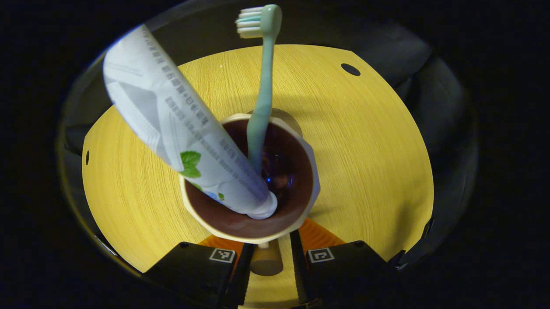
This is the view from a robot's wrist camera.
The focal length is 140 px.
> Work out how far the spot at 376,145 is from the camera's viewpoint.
About 21.4 cm
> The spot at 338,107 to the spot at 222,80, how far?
About 22.9 cm
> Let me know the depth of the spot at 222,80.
About 21.6 cm
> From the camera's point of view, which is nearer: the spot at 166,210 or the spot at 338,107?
The spot at 166,210
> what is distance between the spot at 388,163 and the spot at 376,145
About 4.9 cm
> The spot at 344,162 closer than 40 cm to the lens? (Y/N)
Y
